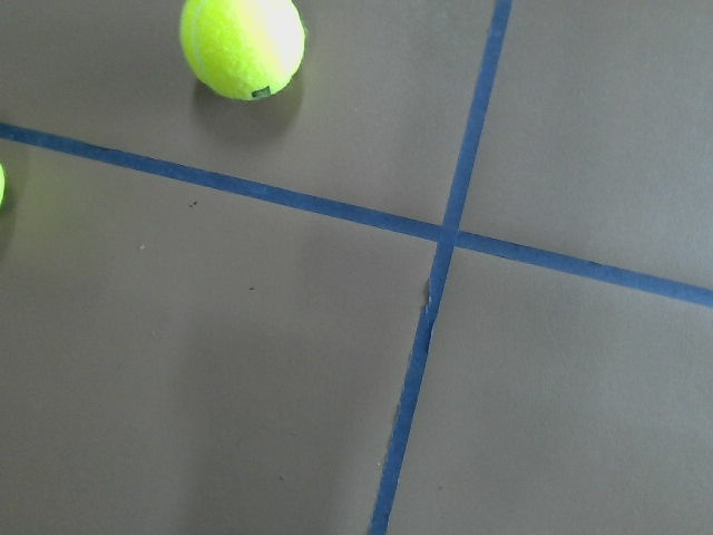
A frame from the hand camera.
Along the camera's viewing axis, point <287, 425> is 310 millimetres out.
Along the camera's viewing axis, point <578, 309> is 305 millimetres out.
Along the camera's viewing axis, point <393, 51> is 321 millimetres out.
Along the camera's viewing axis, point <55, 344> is 322 millimetres out.
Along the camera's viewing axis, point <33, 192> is 329 millimetres out.
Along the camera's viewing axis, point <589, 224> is 308 millimetres out.
